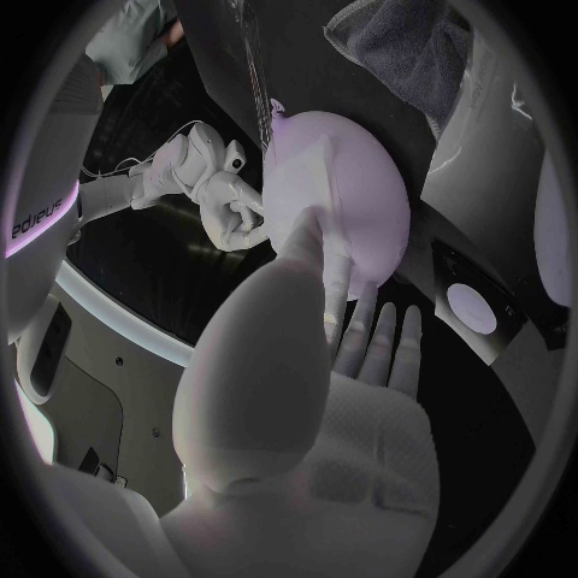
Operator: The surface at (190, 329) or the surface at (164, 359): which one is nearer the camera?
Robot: surface at (164, 359)
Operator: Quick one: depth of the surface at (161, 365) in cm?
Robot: 127
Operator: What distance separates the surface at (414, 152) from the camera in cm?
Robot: 10
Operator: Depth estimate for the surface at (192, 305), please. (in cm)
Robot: 144
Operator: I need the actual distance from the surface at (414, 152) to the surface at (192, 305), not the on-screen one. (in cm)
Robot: 173
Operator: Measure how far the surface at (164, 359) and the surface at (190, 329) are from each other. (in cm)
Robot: 39
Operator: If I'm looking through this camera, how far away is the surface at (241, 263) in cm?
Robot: 138
